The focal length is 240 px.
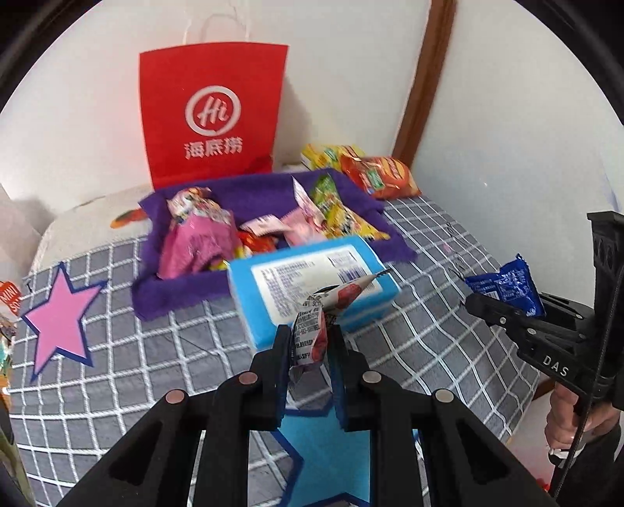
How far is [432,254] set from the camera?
376mm

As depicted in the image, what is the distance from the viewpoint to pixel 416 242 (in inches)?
15.28

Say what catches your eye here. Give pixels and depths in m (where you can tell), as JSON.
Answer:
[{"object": "light blue star", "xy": [332, 452], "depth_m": 0.164}, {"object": "purple cloth tray", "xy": [187, 296], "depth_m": 0.233}, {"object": "pink star", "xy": [58, 319]}, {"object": "crumpled red-and-white snack packet", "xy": [317, 327], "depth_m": 0.105}]

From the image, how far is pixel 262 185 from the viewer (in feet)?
1.295

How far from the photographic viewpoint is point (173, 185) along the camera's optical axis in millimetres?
331

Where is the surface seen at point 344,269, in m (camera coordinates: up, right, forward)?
(0.002, 0.036, 0.236)

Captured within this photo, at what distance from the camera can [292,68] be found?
1.219ft

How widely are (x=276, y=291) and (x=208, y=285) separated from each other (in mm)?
84

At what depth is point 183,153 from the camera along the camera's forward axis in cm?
31.4

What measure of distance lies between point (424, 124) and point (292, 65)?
1.468 feet

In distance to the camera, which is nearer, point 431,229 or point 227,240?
point 227,240

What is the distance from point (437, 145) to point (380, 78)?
0.263 metres

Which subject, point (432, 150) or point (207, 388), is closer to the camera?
point (207, 388)

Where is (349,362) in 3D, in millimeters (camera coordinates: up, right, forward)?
(-36, 16, 89)

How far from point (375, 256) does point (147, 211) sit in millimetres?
334

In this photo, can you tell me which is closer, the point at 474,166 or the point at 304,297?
the point at 304,297

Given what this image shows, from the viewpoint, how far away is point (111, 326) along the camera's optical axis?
0.200m

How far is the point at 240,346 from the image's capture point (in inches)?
8.79
